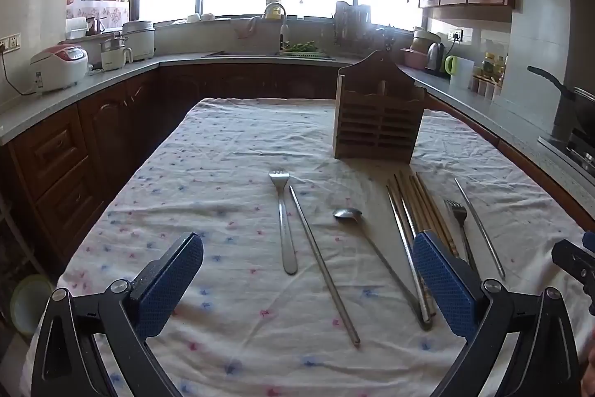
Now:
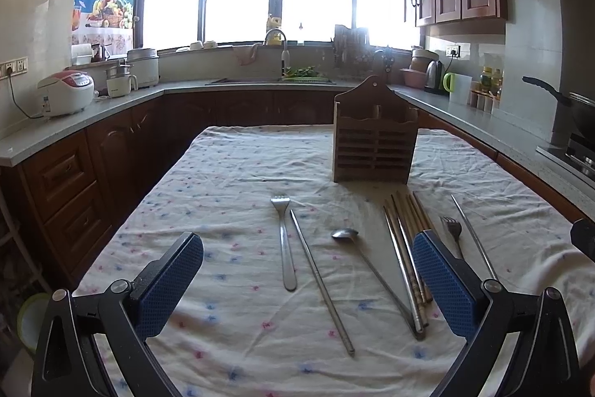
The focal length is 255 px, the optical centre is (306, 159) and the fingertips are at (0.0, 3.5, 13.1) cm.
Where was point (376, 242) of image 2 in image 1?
[380, 224]
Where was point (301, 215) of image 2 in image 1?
[301, 192]
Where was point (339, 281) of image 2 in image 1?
[342, 265]
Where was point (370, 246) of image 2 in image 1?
[374, 228]
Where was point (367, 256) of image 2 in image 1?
[371, 238]
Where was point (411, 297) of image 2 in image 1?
[418, 283]
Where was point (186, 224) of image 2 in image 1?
[179, 201]
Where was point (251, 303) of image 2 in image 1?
[250, 288]
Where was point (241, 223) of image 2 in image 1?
[237, 199]
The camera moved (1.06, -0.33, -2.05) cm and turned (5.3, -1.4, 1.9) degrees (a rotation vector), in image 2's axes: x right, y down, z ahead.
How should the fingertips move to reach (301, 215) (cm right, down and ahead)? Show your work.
Same point in image 1: (301, 192)
Lens distortion: small
Corrected for the turn = (301, 192) rotated by (-5.3, 1.4, -1.9) degrees = (309, 216)
Disparity in x = 309 − 301 = 8 px, too small to triangulate
Depth ≈ 35.0 cm
Right of the camera = (x − centre x) × depth ÷ focal length = (301 − 306) × 35.0 ÷ 255 = -0.7 cm
Down from the camera = (y − centre y) × depth ÷ focal length = (215 − 159) × 35.0 ÷ 255 = 7.7 cm
From the fingertips = (right, down, depth) − fingertips = (-0.7, 7.7, 35.0) − (0.0, 3.5, 13.1) = (-0.7, 4.2, 21.9) cm
Is that point where the fingertips would close? no
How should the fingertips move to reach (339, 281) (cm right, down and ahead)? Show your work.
Same point in image 1: (342, 265)
Lens distortion: small
Corrected for the turn = (342, 265) rotated by (-5.3, 1.4, -1.9) degrees = (354, 293)
Disparity in x = 354 − 339 = 15 px
Pixels from centre = 354 − 306 = 48 px
Depth = (focal length × move right − pixels from centre × move ahead) ÷ disparity = (255 × 1.06 − 48 × (-2.05)) ÷ 15 = (270.3 − (-98.4)) ÷ 15 = 368.7 ÷ 15 = 24.6 cm
Right of the camera ≈ 3.5 cm
Down from the camera ≈ 13.0 cm
From the fingertips = (right, down, depth) − fingertips = (3.5, 13.0, 24.6) − (0.0, 3.5, 13.1) = (3.5, 9.5, 11.5) cm
Is that point where the fingertips would close? no
